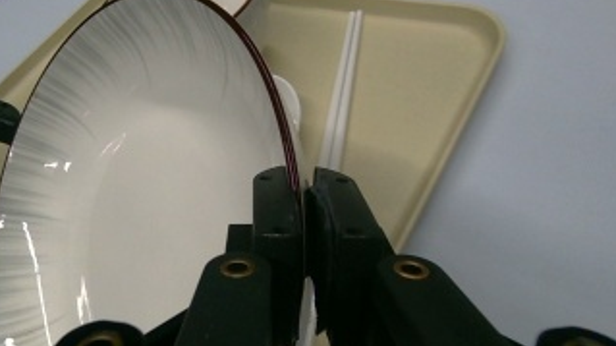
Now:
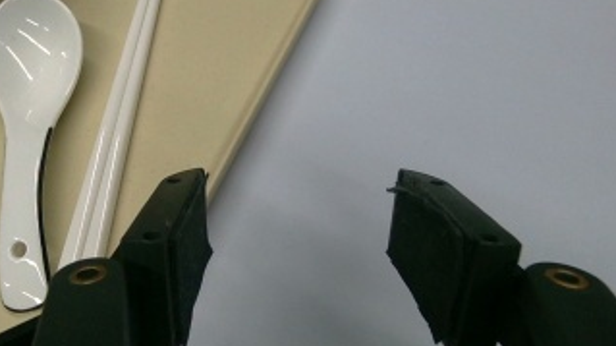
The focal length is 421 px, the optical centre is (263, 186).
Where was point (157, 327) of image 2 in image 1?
on the gripper
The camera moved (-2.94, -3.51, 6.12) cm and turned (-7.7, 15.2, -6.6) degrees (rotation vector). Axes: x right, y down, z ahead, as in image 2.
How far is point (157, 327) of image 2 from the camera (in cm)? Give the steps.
Match in image 1: it moves with the camera, so can't triangulate
Depth ≈ 7.8 cm
